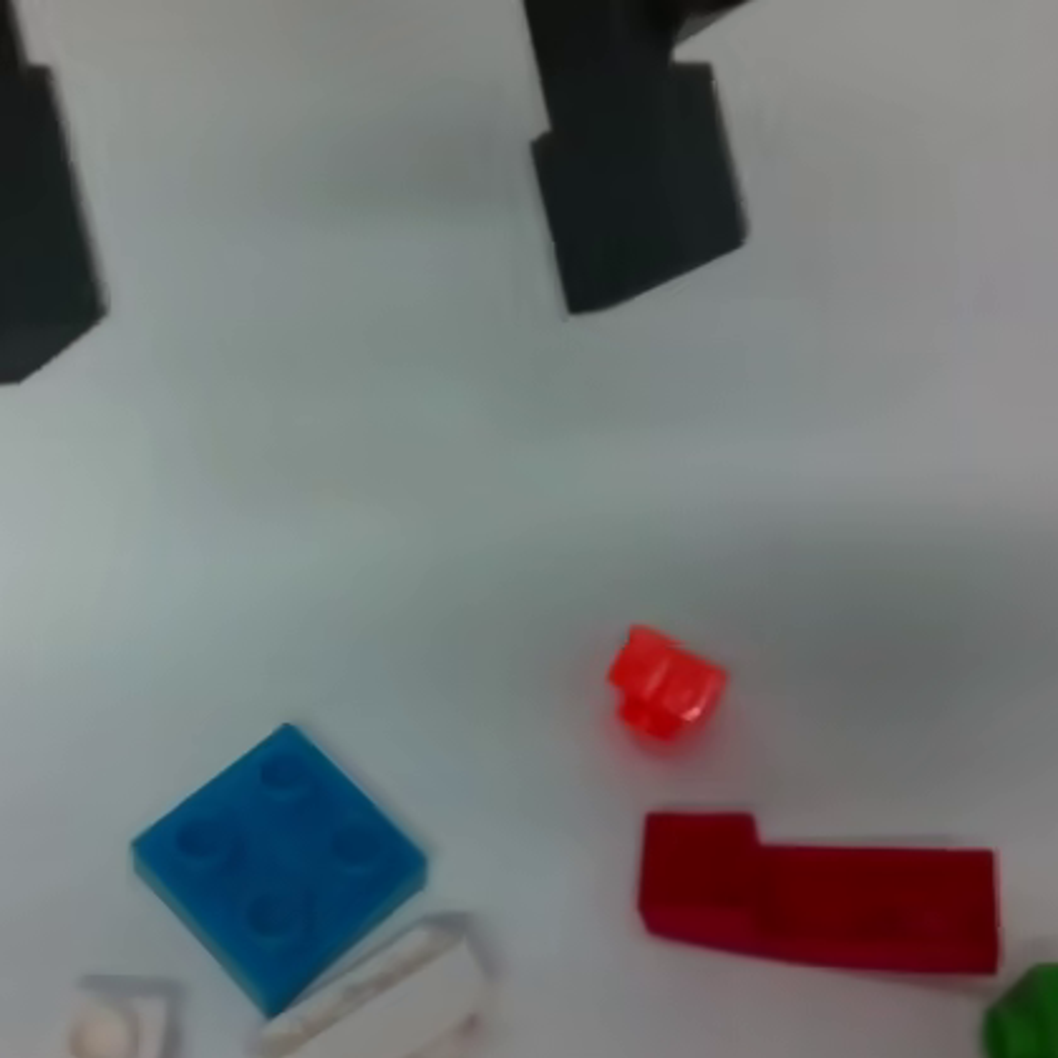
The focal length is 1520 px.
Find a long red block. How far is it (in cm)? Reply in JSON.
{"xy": [852, 908], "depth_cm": 21.6}
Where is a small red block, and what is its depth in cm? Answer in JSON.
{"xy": [668, 686], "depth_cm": 23.4}
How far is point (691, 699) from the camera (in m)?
0.233
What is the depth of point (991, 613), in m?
0.253
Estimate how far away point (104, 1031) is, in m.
0.208
